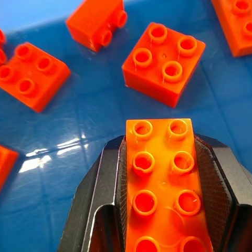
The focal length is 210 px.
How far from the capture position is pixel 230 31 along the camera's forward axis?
12.1 centimetres

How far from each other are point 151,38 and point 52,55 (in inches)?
2.77

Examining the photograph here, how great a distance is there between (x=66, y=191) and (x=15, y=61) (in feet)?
0.28

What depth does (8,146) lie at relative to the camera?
12.3cm

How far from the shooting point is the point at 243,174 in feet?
0.21

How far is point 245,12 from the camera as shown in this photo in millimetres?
118

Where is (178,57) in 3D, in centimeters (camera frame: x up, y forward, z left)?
(3.8, 11.2, -2.8)

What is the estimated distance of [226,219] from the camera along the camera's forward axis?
2.36 inches

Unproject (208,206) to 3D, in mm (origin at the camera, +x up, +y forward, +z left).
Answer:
(-30, 75, -30)

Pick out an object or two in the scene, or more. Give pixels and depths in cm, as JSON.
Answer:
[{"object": "long orange brick", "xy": [159, 178], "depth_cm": 8.8}]

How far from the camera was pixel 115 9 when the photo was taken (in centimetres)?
12.8

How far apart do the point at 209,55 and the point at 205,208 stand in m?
0.09

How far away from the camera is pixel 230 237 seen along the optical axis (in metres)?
0.06

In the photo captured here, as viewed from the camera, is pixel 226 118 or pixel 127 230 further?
pixel 226 118

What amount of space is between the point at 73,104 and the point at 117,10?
0.07 metres

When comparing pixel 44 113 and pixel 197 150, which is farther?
pixel 44 113

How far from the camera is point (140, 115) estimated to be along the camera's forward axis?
122mm
